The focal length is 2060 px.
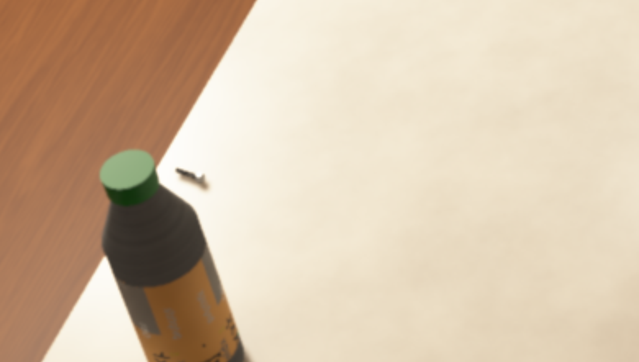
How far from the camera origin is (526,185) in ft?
4.105

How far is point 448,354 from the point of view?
1.166 meters

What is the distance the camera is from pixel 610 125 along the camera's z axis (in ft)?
4.181

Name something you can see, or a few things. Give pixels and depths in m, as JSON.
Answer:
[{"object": "bottle", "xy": [167, 280], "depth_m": 1.118}]

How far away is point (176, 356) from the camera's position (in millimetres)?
1158

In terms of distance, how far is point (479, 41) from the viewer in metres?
1.357

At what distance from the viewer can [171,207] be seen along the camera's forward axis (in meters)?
1.110

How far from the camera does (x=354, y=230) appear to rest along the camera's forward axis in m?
1.254
